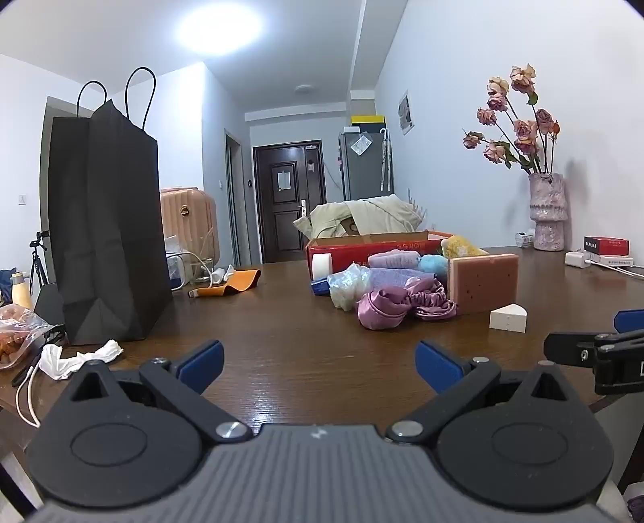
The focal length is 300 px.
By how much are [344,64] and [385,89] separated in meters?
0.64

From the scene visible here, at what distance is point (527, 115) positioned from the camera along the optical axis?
30.95 inches

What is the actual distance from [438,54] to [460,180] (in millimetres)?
813

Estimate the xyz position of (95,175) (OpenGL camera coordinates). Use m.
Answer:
(-0.292, 0.121, -0.295)

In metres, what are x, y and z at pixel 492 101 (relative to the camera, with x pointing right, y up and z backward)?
(0.491, 0.478, -0.661)

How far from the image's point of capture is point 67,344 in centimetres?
30.3

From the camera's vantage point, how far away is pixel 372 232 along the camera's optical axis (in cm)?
136.2

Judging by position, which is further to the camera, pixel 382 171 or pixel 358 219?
pixel 382 171

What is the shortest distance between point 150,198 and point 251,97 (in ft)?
13.41

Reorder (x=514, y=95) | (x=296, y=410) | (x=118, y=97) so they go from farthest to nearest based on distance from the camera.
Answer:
(x=118, y=97)
(x=514, y=95)
(x=296, y=410)

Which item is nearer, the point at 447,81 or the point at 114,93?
the point at 447,81

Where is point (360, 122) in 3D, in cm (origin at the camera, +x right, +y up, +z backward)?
(45.4, 167.4, -313.2)

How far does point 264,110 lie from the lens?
4294 millimetres

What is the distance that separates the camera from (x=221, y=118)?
3.25 m

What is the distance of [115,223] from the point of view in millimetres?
306

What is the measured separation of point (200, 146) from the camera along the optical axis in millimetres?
2664

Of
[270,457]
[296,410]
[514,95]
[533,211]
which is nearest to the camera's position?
[270,457]

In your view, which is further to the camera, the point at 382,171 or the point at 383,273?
the point at 382,171

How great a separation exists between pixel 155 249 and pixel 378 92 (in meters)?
3.58

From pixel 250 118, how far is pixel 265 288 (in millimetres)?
4634

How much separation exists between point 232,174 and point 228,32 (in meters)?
2.15

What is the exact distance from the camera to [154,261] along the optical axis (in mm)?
452

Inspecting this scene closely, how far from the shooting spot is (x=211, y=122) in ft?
9.61
